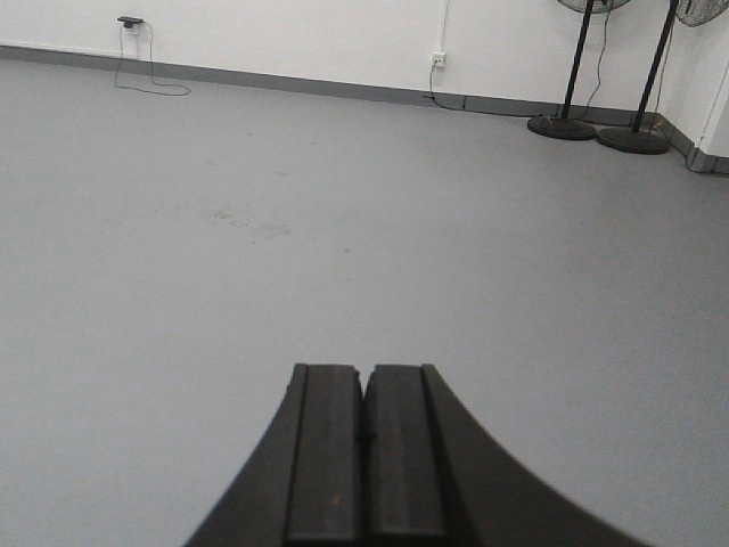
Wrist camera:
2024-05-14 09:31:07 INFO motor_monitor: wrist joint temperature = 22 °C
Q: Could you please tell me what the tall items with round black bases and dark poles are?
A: Standing fans
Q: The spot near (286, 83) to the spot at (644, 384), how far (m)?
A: roughly 3.00 m
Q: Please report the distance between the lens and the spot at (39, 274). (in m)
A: roughly 1.74 m
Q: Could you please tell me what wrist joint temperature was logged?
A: 22 °C
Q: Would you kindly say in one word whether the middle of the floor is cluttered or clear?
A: Clear
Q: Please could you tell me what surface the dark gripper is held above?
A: The grey floor
